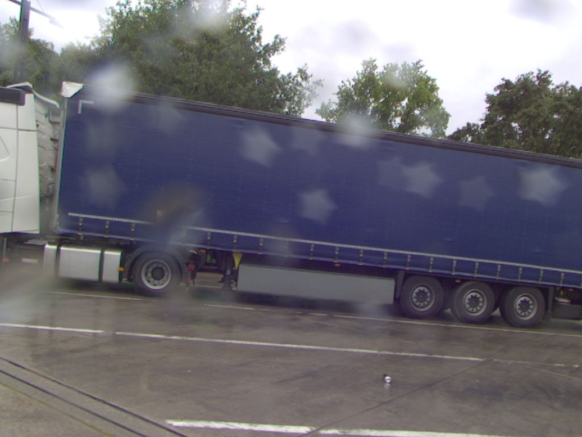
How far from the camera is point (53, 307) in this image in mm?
9265

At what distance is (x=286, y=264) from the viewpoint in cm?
1253

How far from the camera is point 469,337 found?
410 inches

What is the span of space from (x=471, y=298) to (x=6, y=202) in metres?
10.2

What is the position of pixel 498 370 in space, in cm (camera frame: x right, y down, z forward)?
(299, 210, 771)

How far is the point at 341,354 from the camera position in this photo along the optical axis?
25.1ft

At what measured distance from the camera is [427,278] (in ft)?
40.8

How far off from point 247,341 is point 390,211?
547 centimetres

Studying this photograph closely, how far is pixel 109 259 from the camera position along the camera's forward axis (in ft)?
38.1

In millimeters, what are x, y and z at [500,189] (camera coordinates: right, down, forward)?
(4836, -631, 12626)

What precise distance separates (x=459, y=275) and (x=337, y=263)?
9.29 feet

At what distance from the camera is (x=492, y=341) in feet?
33.9

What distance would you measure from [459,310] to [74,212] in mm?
8586

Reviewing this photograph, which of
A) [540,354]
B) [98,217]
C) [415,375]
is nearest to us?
[540,354]

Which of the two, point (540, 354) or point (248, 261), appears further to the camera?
point (248, 261)

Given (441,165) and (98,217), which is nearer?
(98,217)

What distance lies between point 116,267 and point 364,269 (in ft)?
17.7

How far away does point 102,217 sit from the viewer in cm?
1149

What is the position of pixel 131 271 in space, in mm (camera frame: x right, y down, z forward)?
(-3406, 1112, 12039)

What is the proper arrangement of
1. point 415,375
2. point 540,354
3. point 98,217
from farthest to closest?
point 415,375 > point 98,217 > point 540,354

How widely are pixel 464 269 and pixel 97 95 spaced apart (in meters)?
8.62

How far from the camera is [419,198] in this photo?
12.4 metres

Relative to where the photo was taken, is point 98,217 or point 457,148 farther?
point 457,148
